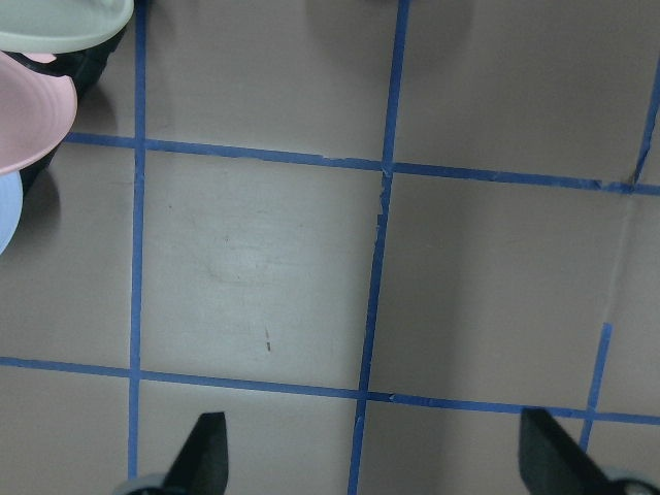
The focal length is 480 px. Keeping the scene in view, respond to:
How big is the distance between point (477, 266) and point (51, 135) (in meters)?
0.402

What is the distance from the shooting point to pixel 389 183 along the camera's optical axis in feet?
1.520

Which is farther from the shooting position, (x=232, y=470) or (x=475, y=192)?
(x=232, y=470)

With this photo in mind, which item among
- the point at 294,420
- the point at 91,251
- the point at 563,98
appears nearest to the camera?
the point at 563,98

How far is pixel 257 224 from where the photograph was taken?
47.2 centimetres

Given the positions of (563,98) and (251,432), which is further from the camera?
(251,432)

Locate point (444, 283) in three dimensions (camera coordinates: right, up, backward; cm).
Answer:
(11.3, -3.4, -48.1)

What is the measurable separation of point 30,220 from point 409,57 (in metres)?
0.402

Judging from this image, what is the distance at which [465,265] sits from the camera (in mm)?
477

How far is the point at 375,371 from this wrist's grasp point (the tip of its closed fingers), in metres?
0.348

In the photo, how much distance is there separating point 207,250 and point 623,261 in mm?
414

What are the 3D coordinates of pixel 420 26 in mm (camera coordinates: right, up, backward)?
(80, 204, -436)

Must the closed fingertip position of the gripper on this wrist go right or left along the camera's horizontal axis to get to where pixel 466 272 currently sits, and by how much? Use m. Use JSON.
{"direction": "right", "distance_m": 0.121}

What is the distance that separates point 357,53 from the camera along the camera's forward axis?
0.441 metres

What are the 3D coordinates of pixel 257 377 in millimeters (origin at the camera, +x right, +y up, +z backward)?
(-79, -135, -503)

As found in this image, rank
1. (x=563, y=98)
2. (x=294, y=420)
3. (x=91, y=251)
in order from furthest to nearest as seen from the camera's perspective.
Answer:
1. (x=294, y=420)
2. (x=91, y=251)
3. (x=563, y=98)

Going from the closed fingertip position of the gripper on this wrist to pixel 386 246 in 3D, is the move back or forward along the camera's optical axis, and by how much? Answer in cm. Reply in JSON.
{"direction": "forward", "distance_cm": 31.5}

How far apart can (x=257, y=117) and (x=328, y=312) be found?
0.673 ft

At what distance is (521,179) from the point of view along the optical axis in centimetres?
46.0

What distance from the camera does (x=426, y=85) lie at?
445 millimetres

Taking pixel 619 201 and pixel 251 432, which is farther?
pixel 251 432

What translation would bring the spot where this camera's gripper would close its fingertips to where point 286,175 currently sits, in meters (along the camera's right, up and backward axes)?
(-0.058, 0.129, -0.303)

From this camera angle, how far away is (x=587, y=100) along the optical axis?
1.463 feet

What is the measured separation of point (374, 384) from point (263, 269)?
0.168 m

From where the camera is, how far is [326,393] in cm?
50.5

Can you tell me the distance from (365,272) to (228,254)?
0.455 ft

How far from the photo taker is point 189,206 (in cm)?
47.0
